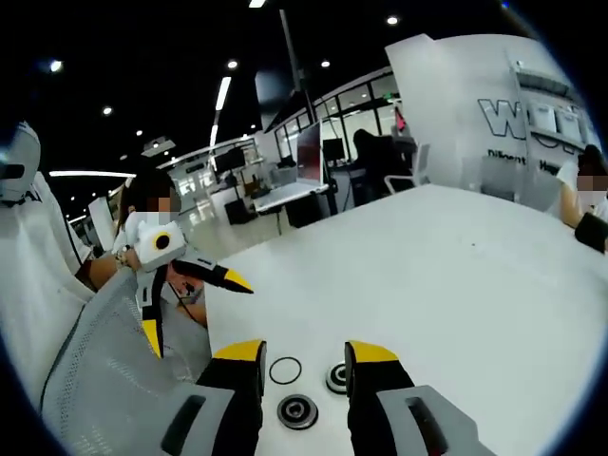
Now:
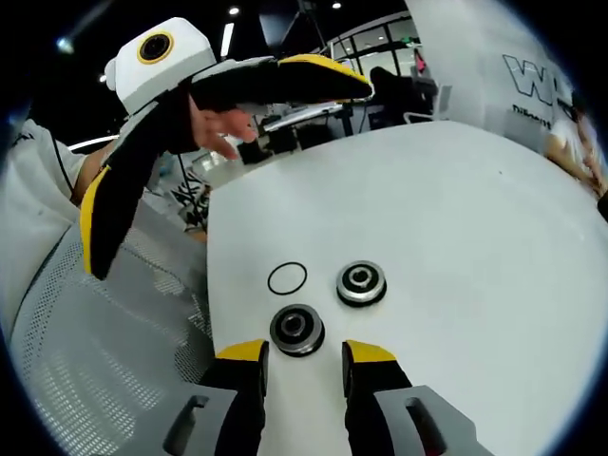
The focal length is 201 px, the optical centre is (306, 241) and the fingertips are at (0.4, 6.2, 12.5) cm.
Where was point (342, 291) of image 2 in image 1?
[331, 385]
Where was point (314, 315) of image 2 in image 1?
[310, 402]
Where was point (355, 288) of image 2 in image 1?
[341, 382]
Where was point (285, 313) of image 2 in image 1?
[287, 401]
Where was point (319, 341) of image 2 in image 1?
[315, 419]
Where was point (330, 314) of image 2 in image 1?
[322, 401]
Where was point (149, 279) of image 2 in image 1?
[158, 360]
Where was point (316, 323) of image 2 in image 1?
[312, 408]
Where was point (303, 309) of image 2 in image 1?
[301, 398]
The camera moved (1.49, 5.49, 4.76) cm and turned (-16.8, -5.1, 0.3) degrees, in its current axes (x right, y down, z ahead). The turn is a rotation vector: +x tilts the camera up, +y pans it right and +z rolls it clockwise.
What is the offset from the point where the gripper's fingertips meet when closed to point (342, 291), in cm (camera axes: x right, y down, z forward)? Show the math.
In image 1: (331, 385)
Lens distortion: too large to triangulate
Estimated depth ≈ 16.1 cm
Right of the camera ≈ 3.0 cm
Down from the camera ≈ 4.1 cm
Offset = (right, down, depth) - fingertips = (3.0, 4.1, 16.1) - (0.4, 6.2, 12.5) = (2.6, -2.1, 3.6) cm
Would closing now pinch that exact spot? no
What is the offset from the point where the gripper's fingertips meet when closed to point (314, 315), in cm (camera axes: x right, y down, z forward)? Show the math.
In image 1: (310, 402)
Lens distortion: large, but it has little effect on this depth
Without the rotation = (310, 402) rotated by (16.8, 5.1, -0.3) degrees = (327, 322)
Disparity in x = 327 - 314 = 13 px
Pixels from centre = 327 - 306 = 21 px
Depth = (focal length * move right - pixels from centre * move ahead) / disparity = (201 * 1.49 - 21 * 4.76) / 13 = (299.49 - 99.96) / 13 = 199.53 / 13 = 15.3 cm
Right of the camera ≈ 0.7 cm
Down from the camera ≈ 5.9 cm
Offset = (right, down, depth) - fingertips = (0.7, 5.9, 15.3) - (0.4, 6.2, 12.5) = (0.3, -0.3, 2.8) cm
Would closing now pinch that exact spot? no
